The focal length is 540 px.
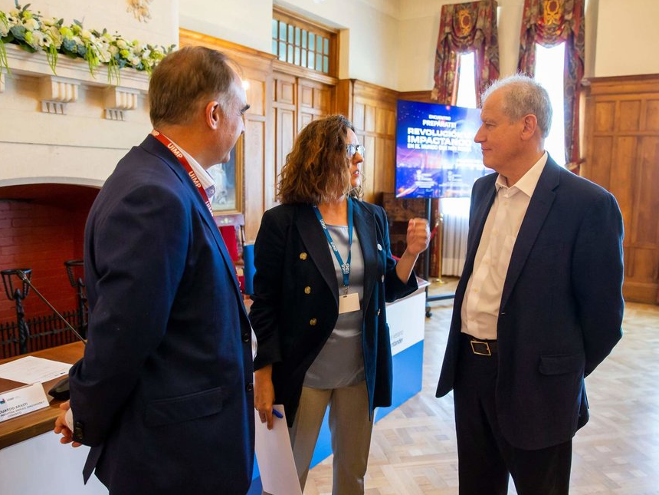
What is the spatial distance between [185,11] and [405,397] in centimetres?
408

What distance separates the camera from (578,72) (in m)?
7.13

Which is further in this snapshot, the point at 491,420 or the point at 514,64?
the point at 514,64

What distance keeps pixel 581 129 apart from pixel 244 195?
4566mm

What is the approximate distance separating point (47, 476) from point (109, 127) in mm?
2639

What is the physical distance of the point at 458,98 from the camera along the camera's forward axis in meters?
8.15

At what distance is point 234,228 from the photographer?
538 centimetres

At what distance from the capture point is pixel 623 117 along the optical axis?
683 cm

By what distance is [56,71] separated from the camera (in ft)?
10.5

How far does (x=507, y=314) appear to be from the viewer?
1.54 meters

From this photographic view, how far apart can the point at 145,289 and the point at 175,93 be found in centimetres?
43

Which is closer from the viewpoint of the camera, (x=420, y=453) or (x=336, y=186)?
(x=336, y=186)

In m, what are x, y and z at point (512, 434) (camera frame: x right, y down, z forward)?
(0.53, 0.54, 1.56)

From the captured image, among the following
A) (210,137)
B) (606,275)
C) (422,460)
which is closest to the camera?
(210,137)

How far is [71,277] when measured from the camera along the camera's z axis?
12.5 ft

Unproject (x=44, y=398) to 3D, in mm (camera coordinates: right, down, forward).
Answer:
(-864, 458, 1673)

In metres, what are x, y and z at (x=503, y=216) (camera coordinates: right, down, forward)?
(0.54, -0.09, 1.66)

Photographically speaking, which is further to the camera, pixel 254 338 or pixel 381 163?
pixel 381 163

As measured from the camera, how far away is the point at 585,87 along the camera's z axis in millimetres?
7192

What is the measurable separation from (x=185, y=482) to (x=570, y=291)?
1120 mm

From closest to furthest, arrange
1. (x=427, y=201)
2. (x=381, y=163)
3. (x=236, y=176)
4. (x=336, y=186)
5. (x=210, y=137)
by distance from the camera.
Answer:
(x=210, y=137), (x=336, y=186), (x=236, y=176), (x=427, y=201), (x=381, y=163)

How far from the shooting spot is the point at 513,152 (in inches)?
64.0

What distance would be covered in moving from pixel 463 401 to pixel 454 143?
17.2 ft
